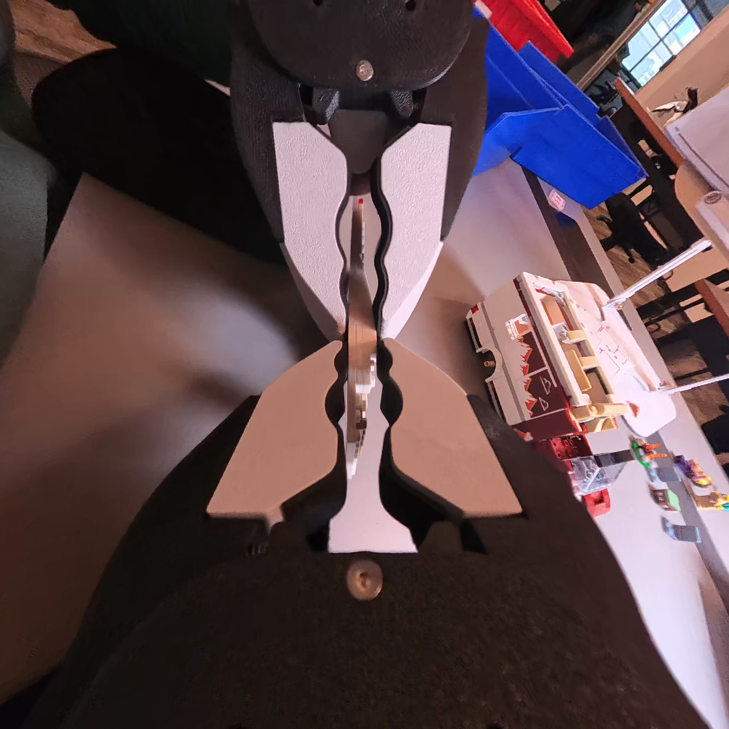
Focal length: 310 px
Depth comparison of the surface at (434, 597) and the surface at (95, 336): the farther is the surface at (95, 336).
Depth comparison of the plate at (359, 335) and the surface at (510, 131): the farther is the surface at (510, 131).
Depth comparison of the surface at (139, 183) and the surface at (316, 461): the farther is the surface at (139, 183).
